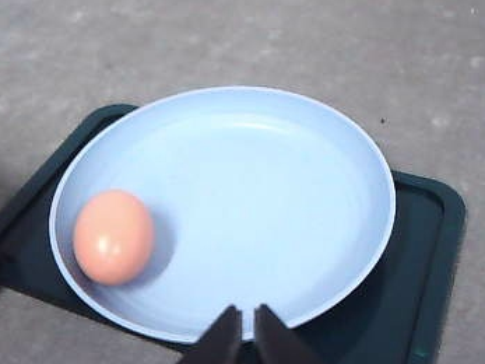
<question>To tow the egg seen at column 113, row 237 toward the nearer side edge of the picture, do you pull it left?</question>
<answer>yes</answer>
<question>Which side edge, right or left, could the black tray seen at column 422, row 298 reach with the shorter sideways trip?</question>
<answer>right</answer>
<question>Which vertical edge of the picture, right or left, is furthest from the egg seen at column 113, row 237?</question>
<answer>right</answer>
